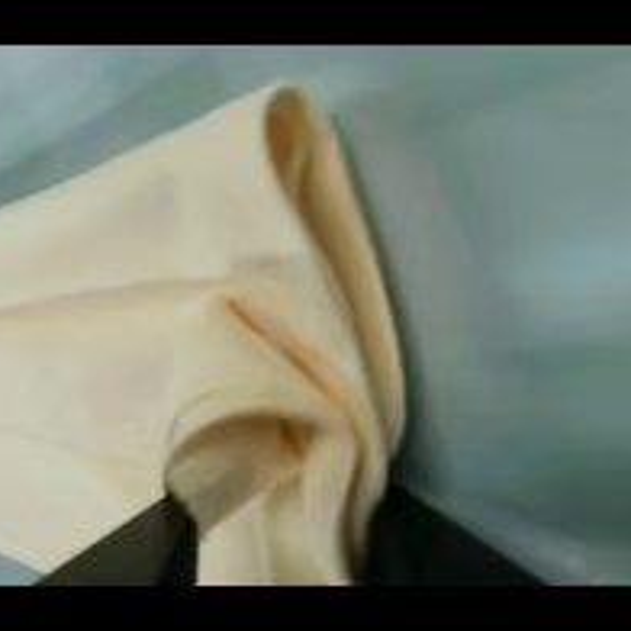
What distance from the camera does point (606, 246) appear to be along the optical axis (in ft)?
0.404

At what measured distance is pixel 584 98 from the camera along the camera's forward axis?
0.116 m

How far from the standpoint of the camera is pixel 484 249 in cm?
13.7

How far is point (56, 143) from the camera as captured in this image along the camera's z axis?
0.205 metres

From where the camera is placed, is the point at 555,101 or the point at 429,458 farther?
the point at 429,458

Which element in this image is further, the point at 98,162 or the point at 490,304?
the point at 98,162

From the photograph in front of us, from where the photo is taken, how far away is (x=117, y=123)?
0.185 metres

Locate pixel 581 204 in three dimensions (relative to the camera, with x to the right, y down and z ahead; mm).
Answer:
(43, -18, 122)

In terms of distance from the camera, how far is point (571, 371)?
0.446 feet

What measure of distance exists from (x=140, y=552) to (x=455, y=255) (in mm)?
83

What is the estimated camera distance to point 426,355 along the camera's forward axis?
0.157 meters

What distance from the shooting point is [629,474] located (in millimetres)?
137

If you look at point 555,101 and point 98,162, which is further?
point 98,162

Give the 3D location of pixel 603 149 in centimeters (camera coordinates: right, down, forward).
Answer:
(4.4, -2.5, 11.7)

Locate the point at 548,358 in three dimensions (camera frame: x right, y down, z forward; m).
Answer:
(0.043, 0.008, 0.138)

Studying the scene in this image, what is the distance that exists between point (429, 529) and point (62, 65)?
0.144m

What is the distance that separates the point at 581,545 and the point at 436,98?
3.63 inches

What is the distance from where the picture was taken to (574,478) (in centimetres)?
14.5

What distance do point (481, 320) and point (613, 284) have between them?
0.026 metres

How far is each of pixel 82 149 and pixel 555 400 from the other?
0.448 feet
